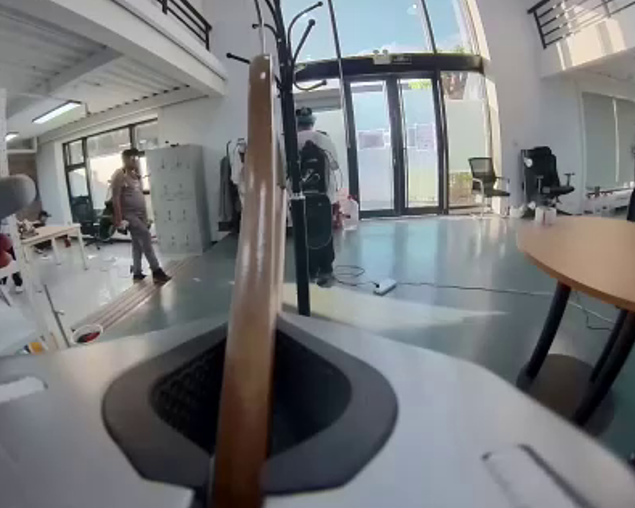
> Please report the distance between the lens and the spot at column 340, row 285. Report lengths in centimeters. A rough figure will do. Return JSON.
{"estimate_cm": 228}
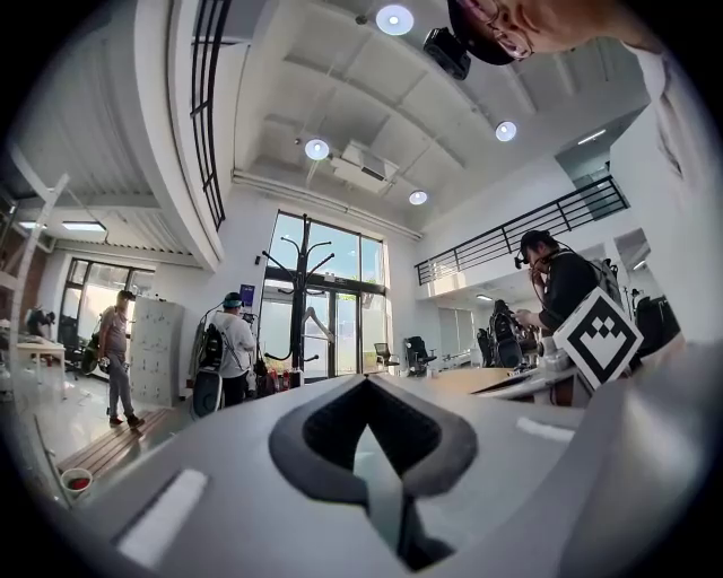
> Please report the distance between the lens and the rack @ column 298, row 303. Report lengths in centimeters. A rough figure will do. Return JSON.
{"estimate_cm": 79}
